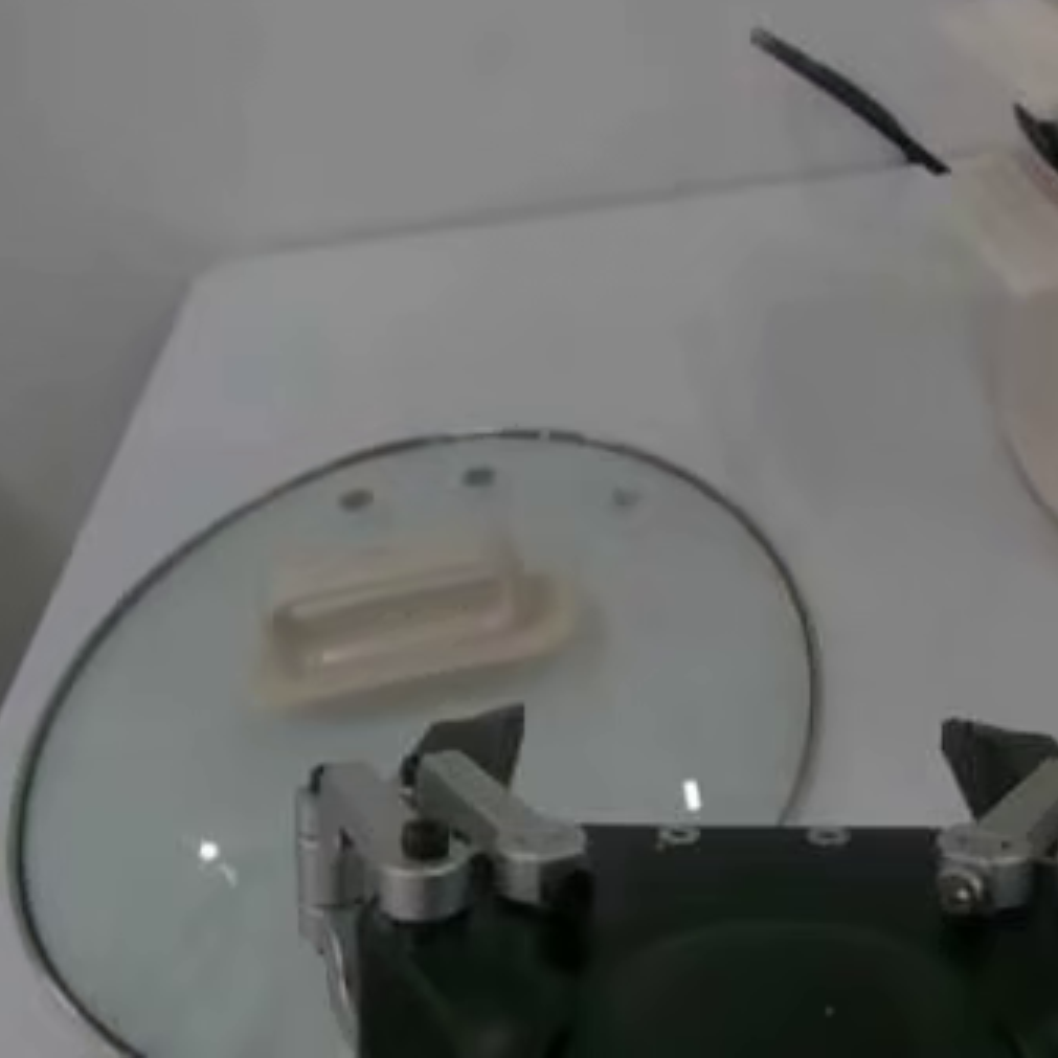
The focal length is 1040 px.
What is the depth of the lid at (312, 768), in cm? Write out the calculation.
Real size ~ 27.7 cm
Edge pixels: (23, 922), (759, 533)
Apparent size = sqrt((759 - 23)**2 + (922 - 533)**2) = 832 px
Distance = focal length * real size / apparent size = 1040 * 27.7 / 832 = 34.6 cm
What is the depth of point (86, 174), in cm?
58.2
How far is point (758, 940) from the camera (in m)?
0.136
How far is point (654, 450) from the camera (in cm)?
46.8
